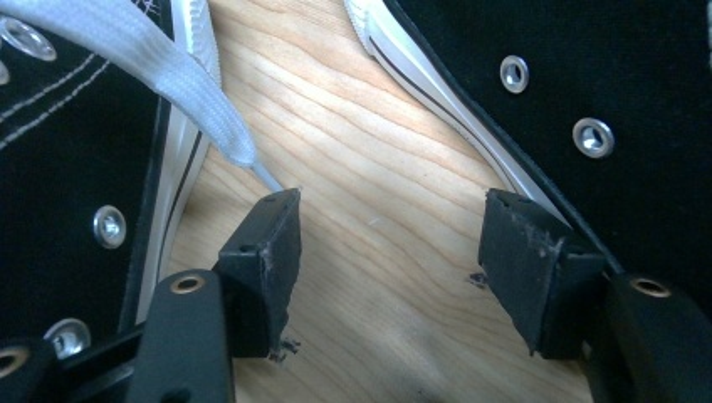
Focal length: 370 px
Determine whether the spot at pixel x=670, y=130 is positioned farther from the camera than the spot at pixel x=501, y=277.
[1] Yes
[2] No
[2]
Less than 3 inches from the camera: is that where the spot at pixel x=175, y=27 is?
[1] No
[2] Yes
[1]
Which has the larger depth value, the spot at pixel x=168, y=109 or the spot at pixel x=61, y=200?
[1] the spot at pixel x=61, y=200
[2] the spot at pixel x=168, y=109
[2]
Distance of the spot at pixel x=580, y=380 from camera < 2 inches?
[1] Yes
[2] No
[2]
What is the distance between the camera and the spot at pixel x=459, y=175?
[1] 2.2 inches
[2] 4.8 inches
[2]
Quick check: how far is the spot at pixel x=61, y=200 from the spot at pixel x=175, y=27?
[1] 2.9 inches
[2] 0.8 inches
[3] 1.5 inches
[4] 5.7 inches
[1]
